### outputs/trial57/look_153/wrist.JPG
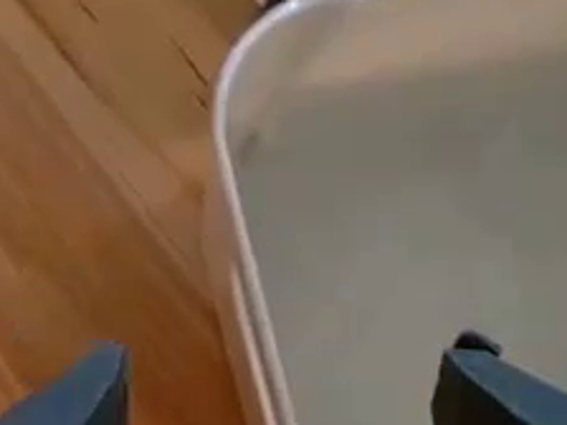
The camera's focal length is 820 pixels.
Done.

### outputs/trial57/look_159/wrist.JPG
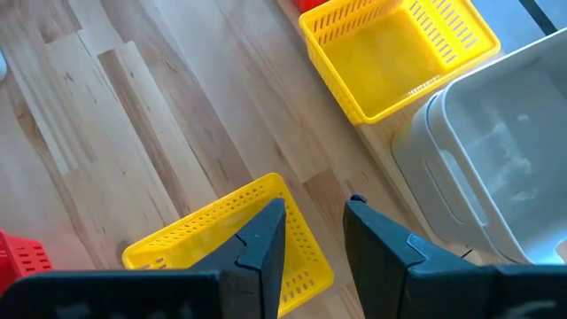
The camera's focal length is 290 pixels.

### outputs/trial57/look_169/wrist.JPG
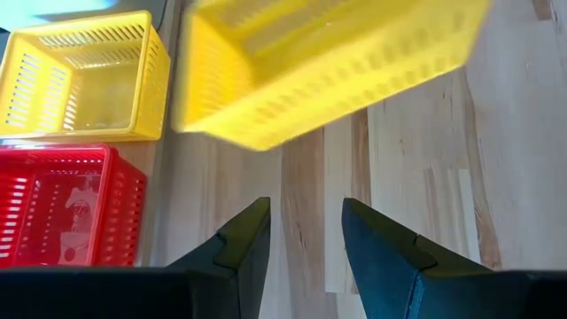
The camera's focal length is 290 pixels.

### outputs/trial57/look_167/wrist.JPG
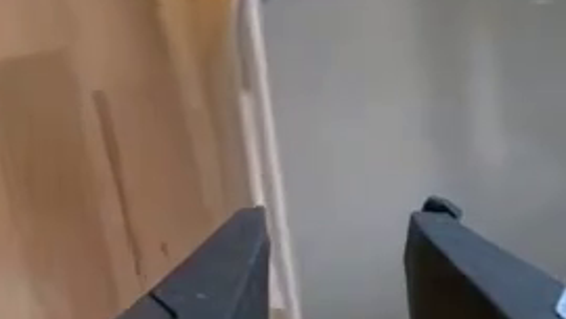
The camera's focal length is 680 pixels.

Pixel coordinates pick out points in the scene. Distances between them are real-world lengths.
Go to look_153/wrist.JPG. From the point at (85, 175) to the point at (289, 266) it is 0.058 metres.
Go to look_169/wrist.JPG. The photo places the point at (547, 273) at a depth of 0.036 metres.
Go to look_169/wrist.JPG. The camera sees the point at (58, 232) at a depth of 0.312 metres.
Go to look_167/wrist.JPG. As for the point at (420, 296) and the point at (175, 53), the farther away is the point at (175, 53).
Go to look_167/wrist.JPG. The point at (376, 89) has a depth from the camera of 0.294 metres.
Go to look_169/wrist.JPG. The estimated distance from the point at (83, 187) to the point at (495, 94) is 0.442 metres.
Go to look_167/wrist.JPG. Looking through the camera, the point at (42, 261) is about 0.293 metres away.
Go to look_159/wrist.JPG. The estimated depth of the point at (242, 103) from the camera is 0.339 metres.
